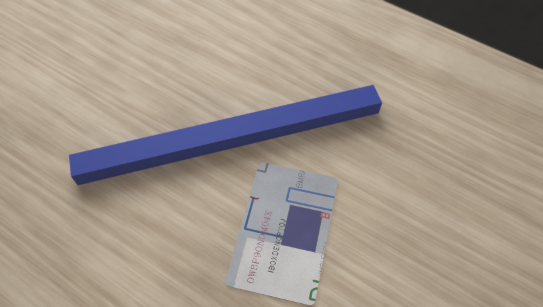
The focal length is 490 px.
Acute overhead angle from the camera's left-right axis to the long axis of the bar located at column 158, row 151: 16°
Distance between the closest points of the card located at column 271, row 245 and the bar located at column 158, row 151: 0.7 in
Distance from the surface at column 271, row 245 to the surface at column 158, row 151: 3.8 in
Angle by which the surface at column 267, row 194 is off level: 0°
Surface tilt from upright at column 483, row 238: 90°
